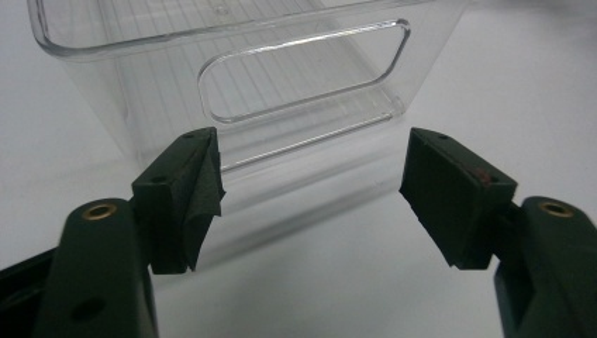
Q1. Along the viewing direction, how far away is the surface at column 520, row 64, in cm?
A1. 23 centimeters

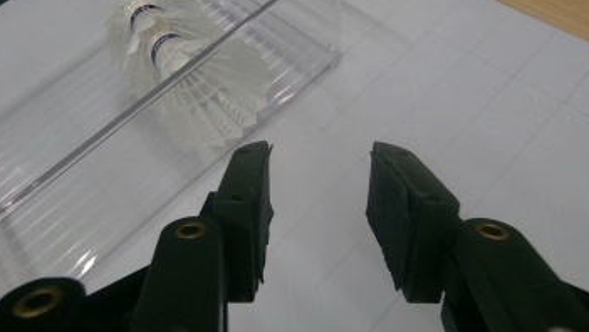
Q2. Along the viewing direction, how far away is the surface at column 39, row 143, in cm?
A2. 24 centimeters

